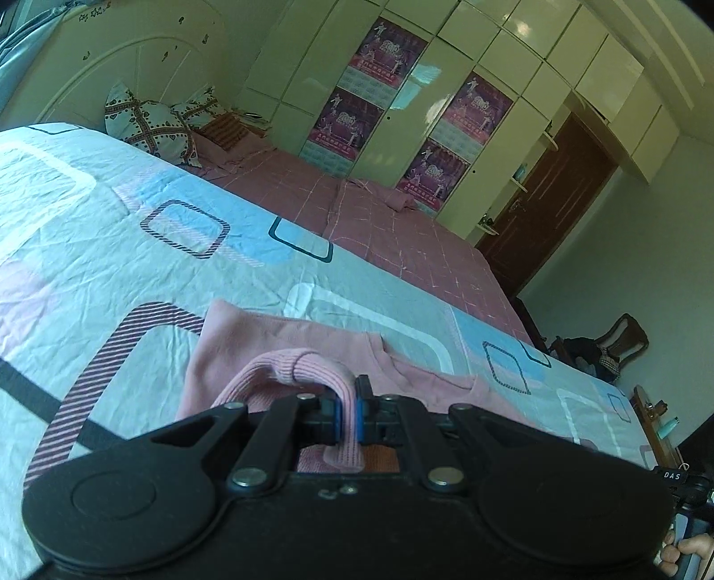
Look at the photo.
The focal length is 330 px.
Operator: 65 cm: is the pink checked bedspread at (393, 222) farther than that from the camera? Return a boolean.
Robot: true
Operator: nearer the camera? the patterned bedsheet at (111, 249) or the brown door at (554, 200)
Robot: the patterned bedsheet
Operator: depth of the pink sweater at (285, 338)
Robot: about 34.4 cm
